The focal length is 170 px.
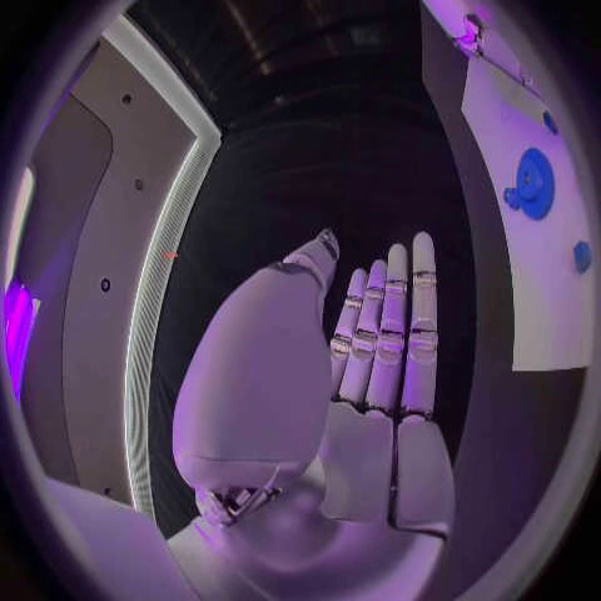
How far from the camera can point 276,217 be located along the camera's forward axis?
2.402 ft

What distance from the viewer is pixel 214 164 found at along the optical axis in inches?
45.22

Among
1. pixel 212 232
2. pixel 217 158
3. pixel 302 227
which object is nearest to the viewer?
pixel 302 227

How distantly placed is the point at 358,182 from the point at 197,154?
1.293 metres

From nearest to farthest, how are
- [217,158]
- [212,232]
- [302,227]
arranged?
[302,227] → [212,232] → [217,158]

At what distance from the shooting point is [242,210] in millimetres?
823

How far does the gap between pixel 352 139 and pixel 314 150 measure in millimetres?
207

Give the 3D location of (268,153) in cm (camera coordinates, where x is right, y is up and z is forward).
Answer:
(-21.5, 74.4, 90.7)

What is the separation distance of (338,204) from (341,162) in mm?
226

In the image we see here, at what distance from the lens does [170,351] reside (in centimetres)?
75.0

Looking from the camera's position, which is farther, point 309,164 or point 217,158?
point 217,158

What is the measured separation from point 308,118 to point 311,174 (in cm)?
52.1

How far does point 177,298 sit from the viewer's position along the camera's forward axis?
83.1 cm

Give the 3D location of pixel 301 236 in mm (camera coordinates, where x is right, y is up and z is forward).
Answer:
(-6, 210, 671)

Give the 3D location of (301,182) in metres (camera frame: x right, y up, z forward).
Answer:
(-0.008, 0.458, 0.745)

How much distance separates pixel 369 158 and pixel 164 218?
1.294 m

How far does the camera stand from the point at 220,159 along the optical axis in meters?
1.135

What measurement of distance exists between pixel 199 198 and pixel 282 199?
30.88 inches

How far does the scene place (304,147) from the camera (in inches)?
32.01

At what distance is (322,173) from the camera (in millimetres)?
718

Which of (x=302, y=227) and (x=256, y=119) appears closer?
(x=302, y=227)

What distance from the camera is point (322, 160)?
2.428 feet

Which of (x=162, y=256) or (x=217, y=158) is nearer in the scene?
(x=162, y=256)
